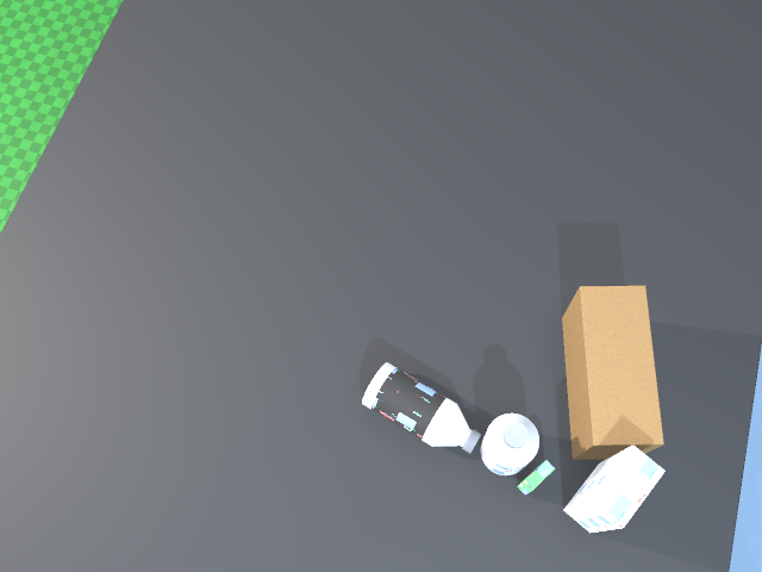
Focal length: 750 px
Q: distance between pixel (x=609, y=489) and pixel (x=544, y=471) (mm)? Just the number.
118
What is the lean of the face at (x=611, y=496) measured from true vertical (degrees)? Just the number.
90
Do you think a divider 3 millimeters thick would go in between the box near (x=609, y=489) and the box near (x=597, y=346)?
yes
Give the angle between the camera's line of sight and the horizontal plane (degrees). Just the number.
70
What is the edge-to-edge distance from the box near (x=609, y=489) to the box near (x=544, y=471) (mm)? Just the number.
46
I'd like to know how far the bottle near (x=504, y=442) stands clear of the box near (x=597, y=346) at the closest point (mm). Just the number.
58
